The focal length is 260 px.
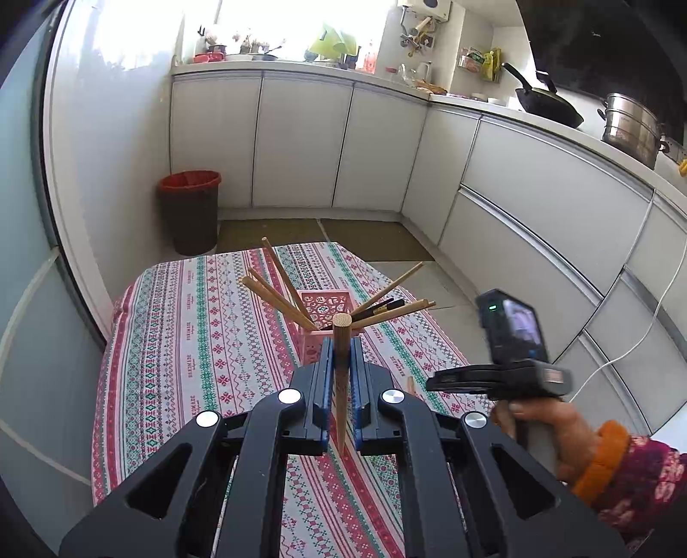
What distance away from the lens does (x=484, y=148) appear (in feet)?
2.746

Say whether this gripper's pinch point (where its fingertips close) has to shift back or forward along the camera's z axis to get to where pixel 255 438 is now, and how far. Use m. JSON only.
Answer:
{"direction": "back", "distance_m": 0.075}

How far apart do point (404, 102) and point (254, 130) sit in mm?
727

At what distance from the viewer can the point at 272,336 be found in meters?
0.420

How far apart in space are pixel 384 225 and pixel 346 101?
0.723 m

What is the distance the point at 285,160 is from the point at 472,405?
117.5cm

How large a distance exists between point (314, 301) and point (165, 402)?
26.8 cm

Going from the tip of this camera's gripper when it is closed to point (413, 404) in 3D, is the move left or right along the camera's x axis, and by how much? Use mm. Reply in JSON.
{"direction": "right", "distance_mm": 21}

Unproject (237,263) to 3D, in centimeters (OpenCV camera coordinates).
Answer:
(-23.0, -3.7, 54.2)

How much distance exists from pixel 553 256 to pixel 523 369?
0.688 meters

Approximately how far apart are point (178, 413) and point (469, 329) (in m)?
0.948

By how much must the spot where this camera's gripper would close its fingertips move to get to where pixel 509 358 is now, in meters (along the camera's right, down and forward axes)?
(0.150, 0.036, 0.067)

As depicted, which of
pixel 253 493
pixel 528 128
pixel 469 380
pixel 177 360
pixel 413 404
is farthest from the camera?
pixel 528 128

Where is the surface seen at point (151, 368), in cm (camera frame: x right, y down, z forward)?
(-29.4, 13.6, 31.1)

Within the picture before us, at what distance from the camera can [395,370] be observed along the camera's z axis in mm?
406

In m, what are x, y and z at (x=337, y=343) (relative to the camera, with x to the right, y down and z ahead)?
(-0.003, 0.027, 0.112)

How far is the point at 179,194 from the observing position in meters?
0.794

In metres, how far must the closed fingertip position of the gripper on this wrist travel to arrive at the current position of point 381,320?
0.162

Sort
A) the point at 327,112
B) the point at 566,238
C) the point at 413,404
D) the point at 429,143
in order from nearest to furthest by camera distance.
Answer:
the point at 413,404 < the point at 566,238 < the point at 327,112 < the point at 429,143

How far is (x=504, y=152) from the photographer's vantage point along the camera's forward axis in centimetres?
74.7

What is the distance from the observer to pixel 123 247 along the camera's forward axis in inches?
22.72

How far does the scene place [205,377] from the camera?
0.329 metres

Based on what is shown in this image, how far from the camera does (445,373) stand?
246 mm

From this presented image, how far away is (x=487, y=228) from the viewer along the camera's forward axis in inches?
34.95

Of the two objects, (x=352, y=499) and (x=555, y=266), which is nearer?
(x=352, y=499)

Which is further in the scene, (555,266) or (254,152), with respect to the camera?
(254,152)
